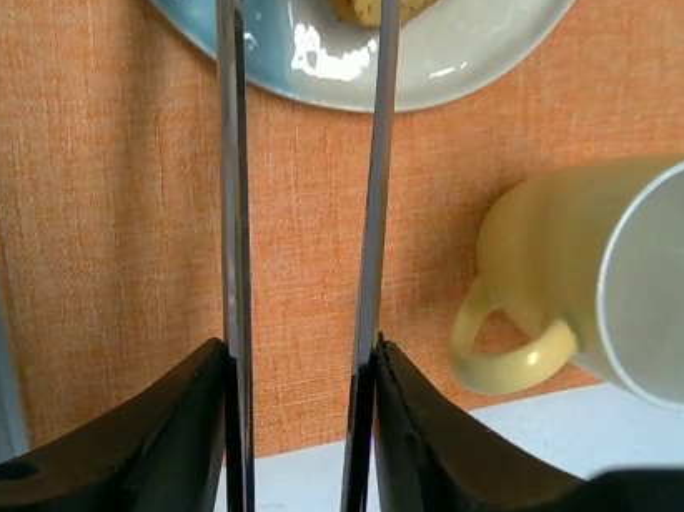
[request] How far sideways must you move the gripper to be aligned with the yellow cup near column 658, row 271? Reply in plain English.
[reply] The left-right offset of the yellow cup near column 658, row 271 with respect to the end effector is 12.3 centimeters right.
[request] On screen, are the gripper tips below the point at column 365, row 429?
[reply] No.
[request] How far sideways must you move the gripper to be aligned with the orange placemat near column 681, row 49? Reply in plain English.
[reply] The left-right offset of the orange placemat near column 681, row 49 with respect to the end effector is 16.4 centimeters right.
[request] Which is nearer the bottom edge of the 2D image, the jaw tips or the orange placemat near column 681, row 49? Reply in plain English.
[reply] The jaw tips are closer to the bottom edge than the orange placemat near column 681, row 49.
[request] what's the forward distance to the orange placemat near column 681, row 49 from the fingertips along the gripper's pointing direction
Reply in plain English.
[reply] Along where the gripper points, the separation between its tips and the orange placemat near column 681, row 49 is 18.4 centimeters.
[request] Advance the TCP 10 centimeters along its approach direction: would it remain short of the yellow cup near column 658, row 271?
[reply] no
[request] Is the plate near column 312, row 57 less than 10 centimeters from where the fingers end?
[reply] no
